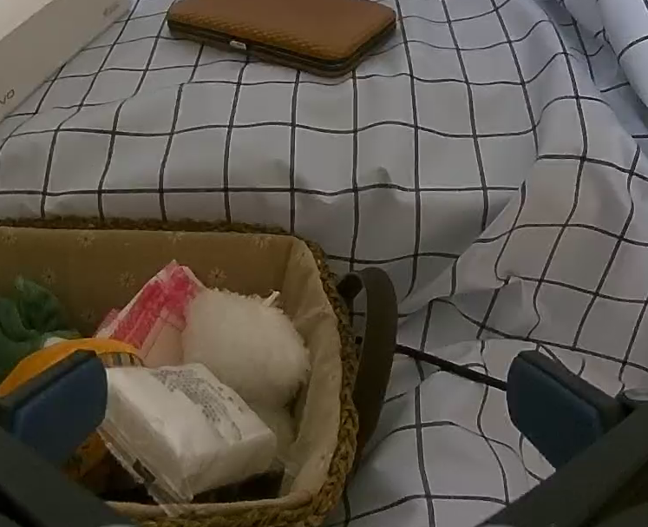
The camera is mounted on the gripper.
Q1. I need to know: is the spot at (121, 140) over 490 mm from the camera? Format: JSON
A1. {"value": false}

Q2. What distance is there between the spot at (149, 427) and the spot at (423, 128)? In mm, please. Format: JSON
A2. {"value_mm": 223}

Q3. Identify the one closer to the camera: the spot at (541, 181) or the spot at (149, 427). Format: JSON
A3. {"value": "spot at (149, 427)"}

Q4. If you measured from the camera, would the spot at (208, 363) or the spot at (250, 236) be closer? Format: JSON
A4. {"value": "spot at (208, 363)"}

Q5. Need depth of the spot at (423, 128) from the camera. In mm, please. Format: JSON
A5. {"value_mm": 350}

